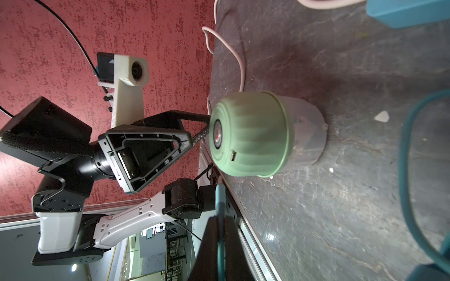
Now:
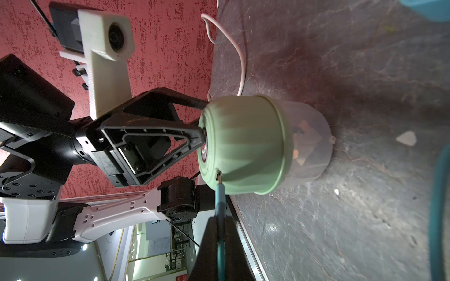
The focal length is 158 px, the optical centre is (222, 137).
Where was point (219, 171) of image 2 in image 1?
[234, 152]
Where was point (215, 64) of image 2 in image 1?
[214, 72]
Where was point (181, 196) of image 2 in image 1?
[184, 196]
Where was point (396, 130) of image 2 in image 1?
[374, 111]
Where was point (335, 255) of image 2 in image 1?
[334, 225]
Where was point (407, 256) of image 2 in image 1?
[390, 211]
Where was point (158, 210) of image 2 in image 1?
[163, 212]
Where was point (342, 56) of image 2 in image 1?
[328, 58]
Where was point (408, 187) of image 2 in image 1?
[386, 155]
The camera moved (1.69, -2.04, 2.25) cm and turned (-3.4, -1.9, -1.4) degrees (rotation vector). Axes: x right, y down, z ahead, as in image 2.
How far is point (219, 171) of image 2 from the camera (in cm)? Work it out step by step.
Same point in image 1: (234, 152)
Lens distortion: small
Without the rotation = (234, 152) rotated by (3.4, 1.9, 1.4) degrees = (239, 143)
Parallax in y = 143 − 171 = -28 px
Pixels from centre = 143 − 137 = 6 px
Depth = (focal length × move down − pixels from centre × move ahead) / parallax = (158 × (-2.04) − 6 × 2.25) / (-28) = (-322.32 − 13.5) / (-28) = -335.82 / (-28) = 12.0 cm
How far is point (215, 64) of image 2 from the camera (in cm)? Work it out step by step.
Same point in image 1: (214, 72)
Lens distortion: small, but non-square pixels can throw off triangulation
Depth ≈ 49.7 cm
